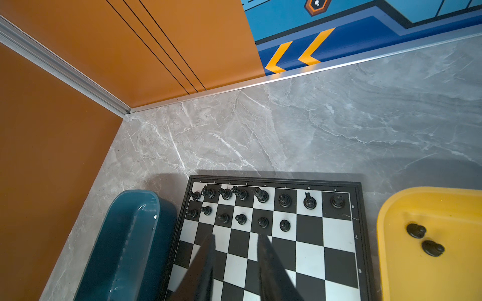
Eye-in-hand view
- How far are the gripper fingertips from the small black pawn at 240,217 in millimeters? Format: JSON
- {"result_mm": 193}
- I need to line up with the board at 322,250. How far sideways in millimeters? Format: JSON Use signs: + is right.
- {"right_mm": 120}
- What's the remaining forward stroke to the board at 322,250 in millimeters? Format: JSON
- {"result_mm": 81}
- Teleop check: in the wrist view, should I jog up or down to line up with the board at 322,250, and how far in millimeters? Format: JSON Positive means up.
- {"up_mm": -133}
